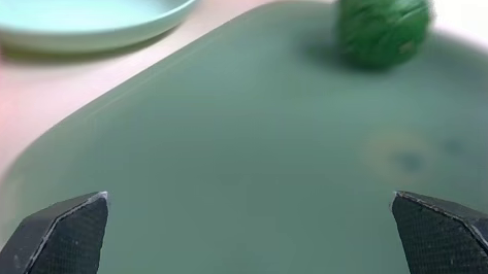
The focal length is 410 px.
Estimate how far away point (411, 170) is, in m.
0.201
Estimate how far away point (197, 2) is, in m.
0.300
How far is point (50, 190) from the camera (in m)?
0.181
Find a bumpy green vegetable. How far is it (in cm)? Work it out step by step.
Position in the image: (384, 19)
Edge pixels: (335, 21), (431, 21)
Size in pixels = 431 - 335 = 96 px
Actual size ~ 5.6 cm
Depth = focal length * actual size / size in pixels = 410 * 5.6 / 96 = 23.9 cm
